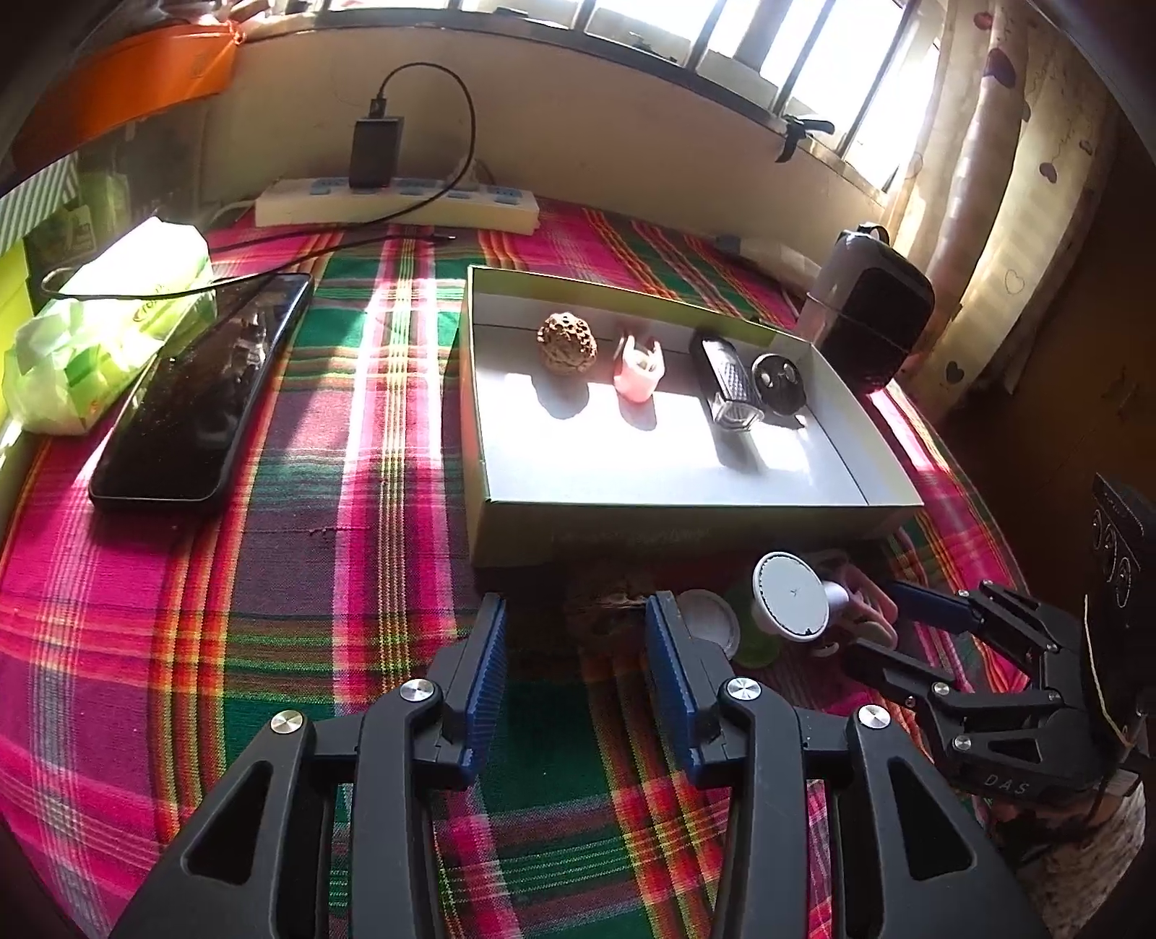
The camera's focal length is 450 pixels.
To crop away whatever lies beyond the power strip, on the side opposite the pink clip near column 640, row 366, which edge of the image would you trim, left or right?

left

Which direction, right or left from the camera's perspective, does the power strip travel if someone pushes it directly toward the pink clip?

right

